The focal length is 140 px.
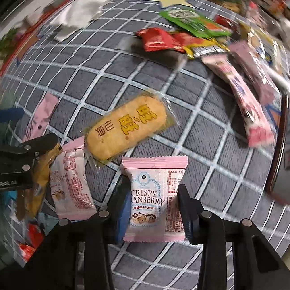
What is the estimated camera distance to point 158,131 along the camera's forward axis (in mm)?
188

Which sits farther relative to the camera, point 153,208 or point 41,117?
point 41,117

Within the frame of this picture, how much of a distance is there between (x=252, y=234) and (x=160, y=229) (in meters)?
0.075

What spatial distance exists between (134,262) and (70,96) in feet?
1.001

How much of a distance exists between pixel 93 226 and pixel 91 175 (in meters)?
0.134

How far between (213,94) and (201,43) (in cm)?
11.4

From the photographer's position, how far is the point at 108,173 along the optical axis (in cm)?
18.6

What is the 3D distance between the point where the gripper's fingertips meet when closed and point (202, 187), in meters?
0.090

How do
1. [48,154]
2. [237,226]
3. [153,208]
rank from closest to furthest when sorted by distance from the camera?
[237,226] → [153,208] → [48,154]

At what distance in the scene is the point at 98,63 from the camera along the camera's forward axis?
0.210 m

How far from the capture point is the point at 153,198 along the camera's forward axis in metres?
0.103

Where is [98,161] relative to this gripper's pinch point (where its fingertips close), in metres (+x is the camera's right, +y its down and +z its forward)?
(-0.077, -0.020, 0.061)

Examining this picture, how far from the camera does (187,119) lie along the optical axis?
0.189 metres

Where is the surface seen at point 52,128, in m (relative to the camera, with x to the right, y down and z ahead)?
(-0.161, -0.030, 0.200)

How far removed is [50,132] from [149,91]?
0.593 ft

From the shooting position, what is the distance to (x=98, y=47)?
0.706ft

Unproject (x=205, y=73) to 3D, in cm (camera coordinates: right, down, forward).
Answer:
(10.0, -12.4, 19.4)

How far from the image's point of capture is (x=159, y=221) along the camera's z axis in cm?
10.0

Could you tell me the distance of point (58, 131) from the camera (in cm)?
19.8

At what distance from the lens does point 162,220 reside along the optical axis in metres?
0.100

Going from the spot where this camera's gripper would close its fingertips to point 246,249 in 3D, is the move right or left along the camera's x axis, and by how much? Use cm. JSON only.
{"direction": "right", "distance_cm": 3.5}

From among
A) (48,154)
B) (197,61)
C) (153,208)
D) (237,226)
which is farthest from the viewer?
(197,61)

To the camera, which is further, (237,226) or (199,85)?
(199,85)

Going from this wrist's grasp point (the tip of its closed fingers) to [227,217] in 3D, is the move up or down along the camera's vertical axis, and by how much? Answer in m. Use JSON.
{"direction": "down", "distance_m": 0.073}

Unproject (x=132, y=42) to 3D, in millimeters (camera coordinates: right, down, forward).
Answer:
(-28, -197, 211)

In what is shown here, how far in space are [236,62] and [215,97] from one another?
10.9 centimetres
